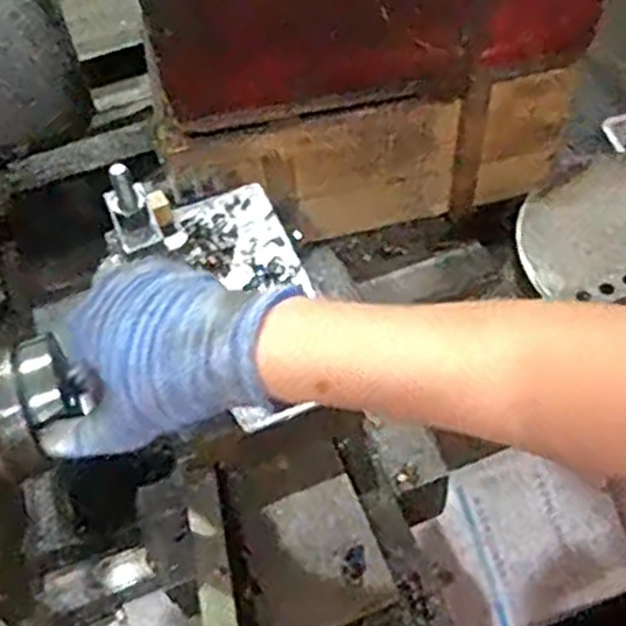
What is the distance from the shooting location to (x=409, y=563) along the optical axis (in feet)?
1.56

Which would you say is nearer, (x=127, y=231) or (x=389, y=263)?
(x=127, y=231)

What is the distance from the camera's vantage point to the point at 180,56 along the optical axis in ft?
1.93

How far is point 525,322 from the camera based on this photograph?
341 mm

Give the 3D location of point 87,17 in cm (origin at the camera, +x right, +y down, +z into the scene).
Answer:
(-29.7, -39.2, 105.0)

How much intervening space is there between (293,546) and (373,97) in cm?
36.2

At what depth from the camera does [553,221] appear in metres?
0.60

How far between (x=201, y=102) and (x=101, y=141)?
0.32 metres

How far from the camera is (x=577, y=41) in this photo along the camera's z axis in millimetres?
658

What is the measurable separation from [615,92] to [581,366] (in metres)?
0.63

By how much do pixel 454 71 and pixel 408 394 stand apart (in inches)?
14.42

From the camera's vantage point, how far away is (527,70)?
65.3cm

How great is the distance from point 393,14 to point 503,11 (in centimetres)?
8.6

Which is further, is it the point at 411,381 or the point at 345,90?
the point at 345,90

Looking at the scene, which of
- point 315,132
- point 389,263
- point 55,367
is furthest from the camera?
point 389,263

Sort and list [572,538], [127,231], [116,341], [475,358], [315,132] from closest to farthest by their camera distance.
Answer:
1. [475,358]
2. [116,341]
3. [127,231]
4. [572,538]
5. [315,132]

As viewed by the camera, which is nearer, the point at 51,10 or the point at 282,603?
the point at 282,603

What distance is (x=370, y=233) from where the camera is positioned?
2.579 ft

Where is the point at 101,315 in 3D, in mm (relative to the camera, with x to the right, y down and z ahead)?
(-99, 0, 385)

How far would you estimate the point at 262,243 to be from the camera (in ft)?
1.76

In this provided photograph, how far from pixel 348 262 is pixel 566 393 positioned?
0.47 meters

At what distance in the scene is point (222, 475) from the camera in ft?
1.58

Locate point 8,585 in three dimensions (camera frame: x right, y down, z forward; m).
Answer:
(-0.177, 0.157, 0.491)
